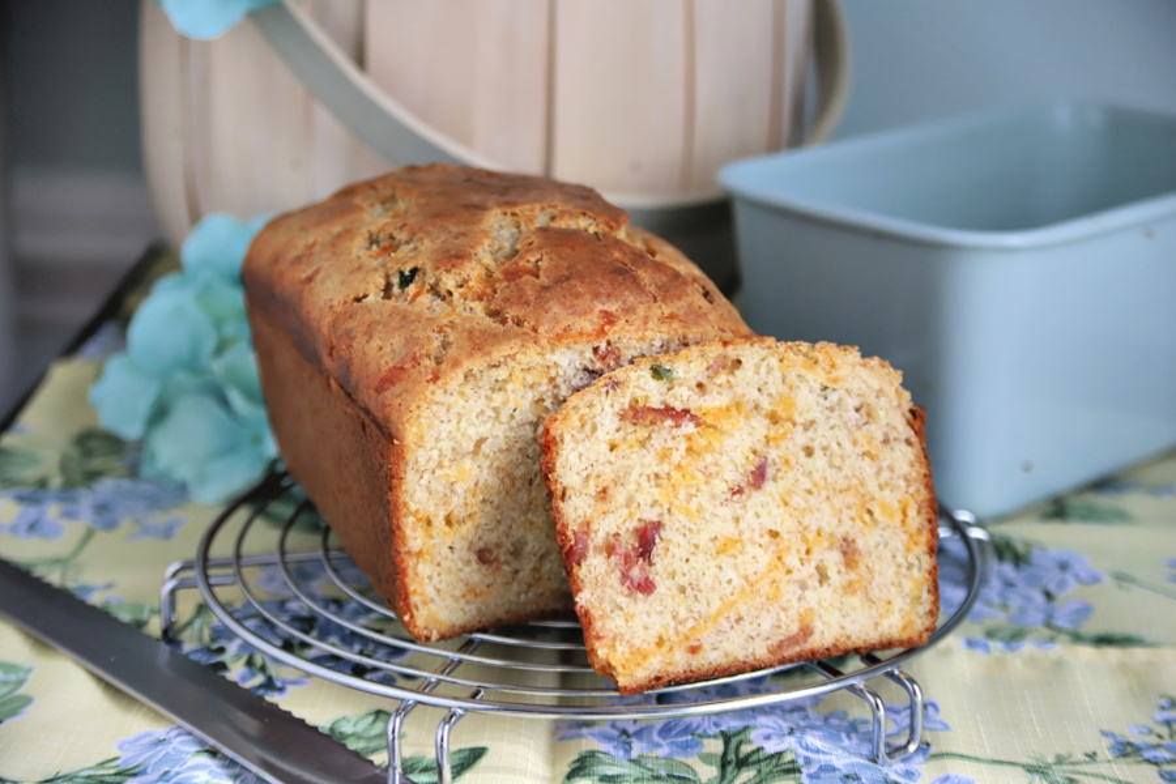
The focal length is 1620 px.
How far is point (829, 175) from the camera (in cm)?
63.0
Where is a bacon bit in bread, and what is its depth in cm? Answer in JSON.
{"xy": [660, 416], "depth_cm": 43.5}
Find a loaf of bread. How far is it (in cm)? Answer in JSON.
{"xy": [454, 370], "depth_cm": 43.9}
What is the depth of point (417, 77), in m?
0.60
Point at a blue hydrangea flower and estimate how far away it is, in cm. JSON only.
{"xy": [192, 371], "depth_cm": 60.2}
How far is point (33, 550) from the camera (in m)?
0.54
